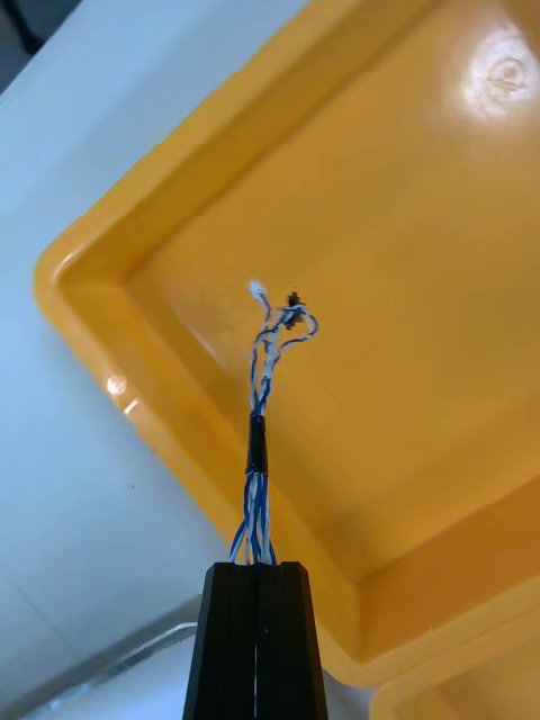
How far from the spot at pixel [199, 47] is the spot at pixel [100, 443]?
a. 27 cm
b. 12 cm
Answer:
a
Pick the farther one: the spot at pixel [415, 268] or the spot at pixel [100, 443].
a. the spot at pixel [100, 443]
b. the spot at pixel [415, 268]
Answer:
a
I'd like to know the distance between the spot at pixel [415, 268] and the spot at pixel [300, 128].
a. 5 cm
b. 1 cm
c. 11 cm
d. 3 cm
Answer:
c
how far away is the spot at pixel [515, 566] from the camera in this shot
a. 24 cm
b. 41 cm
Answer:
a
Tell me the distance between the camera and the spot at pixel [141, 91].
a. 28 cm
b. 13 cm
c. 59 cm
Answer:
a
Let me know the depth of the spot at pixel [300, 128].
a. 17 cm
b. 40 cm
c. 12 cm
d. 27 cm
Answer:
d
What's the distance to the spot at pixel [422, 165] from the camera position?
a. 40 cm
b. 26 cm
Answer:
b
